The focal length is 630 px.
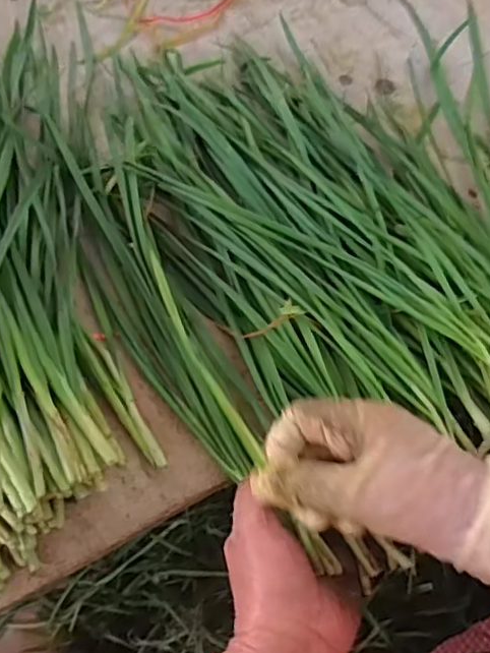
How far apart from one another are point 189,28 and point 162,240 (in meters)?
0.222

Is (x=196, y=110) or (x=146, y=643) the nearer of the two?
(x=196, y=110)

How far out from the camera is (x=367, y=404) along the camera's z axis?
309 mm

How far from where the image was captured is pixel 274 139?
1.573ft

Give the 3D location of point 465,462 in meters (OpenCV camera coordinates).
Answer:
(0.102, 0.063, 0.289)

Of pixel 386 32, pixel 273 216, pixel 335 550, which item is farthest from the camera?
pixel 386 32

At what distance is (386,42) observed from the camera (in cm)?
55.6

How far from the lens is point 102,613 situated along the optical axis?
2.192 feet

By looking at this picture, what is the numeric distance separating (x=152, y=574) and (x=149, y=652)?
0.076m

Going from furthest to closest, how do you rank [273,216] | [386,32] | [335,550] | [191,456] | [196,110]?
[386,32] > [196,110] > [273,216] > [191,456] > [335,550]

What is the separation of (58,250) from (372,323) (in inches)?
8.44

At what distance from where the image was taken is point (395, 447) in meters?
0.291

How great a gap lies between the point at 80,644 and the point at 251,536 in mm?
456

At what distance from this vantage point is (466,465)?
11.34 inches

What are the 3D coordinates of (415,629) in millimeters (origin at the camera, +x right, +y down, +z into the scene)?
(163, 289, 588)

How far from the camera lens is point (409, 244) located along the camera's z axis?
16.37 inches

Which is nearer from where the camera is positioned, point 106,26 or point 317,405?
point 317,405

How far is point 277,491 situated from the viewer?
0.307 m

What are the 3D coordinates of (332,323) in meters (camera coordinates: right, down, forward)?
(0.055, -0.001, 0.398)

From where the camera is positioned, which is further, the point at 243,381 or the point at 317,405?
the point at 243,381

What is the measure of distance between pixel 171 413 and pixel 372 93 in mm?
313

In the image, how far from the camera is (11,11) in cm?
56.8

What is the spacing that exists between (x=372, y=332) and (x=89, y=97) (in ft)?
0.988
